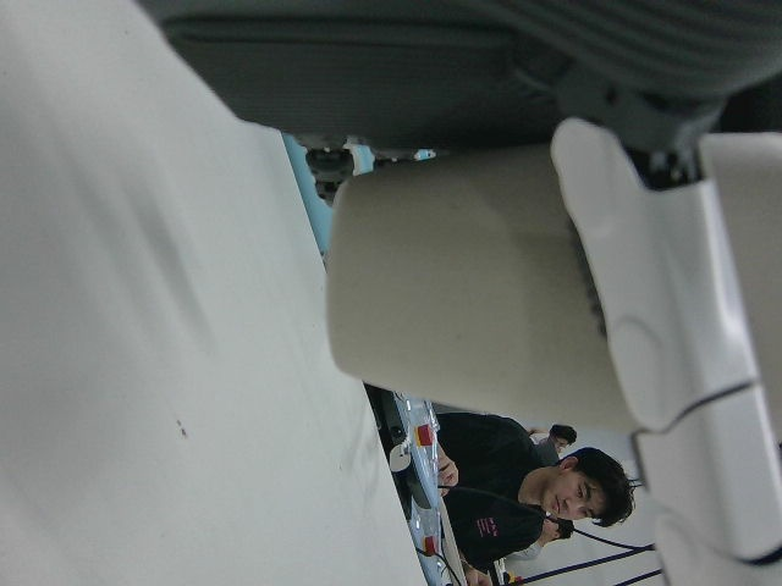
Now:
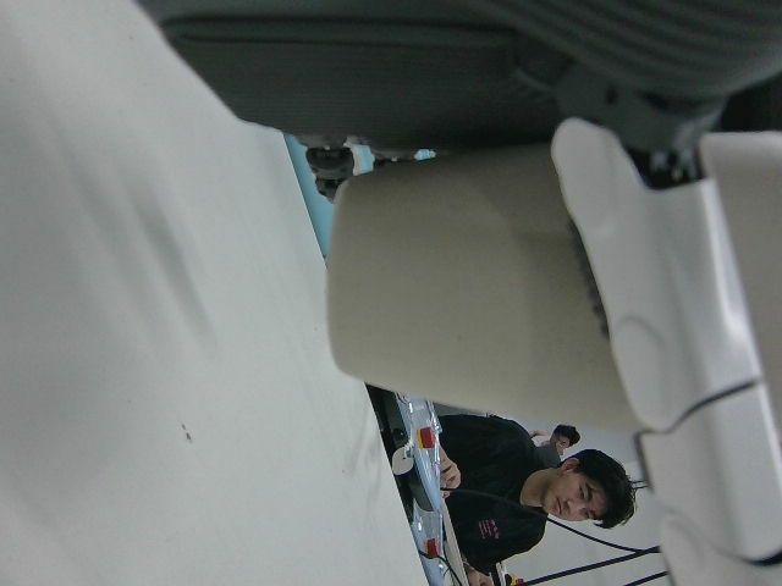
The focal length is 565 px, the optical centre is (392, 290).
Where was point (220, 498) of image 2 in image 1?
[216, 495]
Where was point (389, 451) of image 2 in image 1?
[386, 448]
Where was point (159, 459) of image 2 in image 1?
[155, 456]
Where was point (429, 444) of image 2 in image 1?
[427, 442]
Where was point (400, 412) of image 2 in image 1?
[397, 409]
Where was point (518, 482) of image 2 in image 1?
[516, 481]
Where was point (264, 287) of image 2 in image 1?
[261, 286]
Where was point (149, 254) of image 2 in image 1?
[146, 253]
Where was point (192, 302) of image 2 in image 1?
[189, 300]
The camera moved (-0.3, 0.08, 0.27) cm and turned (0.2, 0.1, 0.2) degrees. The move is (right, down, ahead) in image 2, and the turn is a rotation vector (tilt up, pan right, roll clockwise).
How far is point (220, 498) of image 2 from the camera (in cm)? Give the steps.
Same point in image 1: (216, 495)
Lens distortion: small
Corrected for the turn = (216, 495) rotated by (-0.2, -0.1, -0.2) degrees = (215, 498)
Disparity in x = 215 - 220 = -5 px, too small to triangulate
Estimated depth ≈ 28.8 cm
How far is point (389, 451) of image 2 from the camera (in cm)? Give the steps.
Same point in image 1: (386, 448)
Lens distortion: small
Corrected for the turn = (386, 448) rotated by (-0.2, -0.1, -0.2) degrees = (386, 450)
Disparity in x = 386 - 389 = -3 px, too small to triangulate
Estimated depth ≈ 73.4 cm
